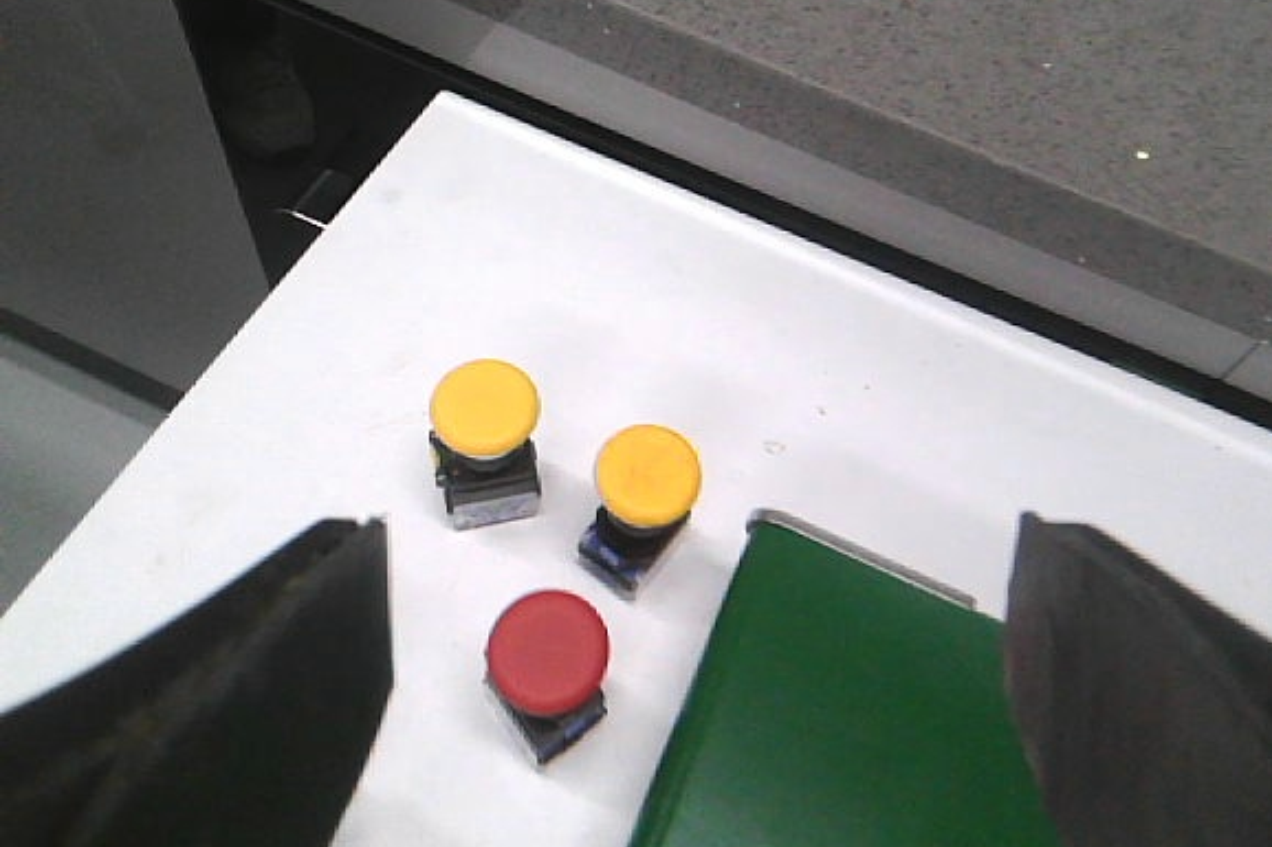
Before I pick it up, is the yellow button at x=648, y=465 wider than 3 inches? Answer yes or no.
No.

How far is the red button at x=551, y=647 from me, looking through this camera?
About 13.3 inches.

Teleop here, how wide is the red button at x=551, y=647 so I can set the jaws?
About 1.5 inches.

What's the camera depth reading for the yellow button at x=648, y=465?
About 14.8 inches.

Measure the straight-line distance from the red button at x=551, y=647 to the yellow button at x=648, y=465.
About 2.8 inches.

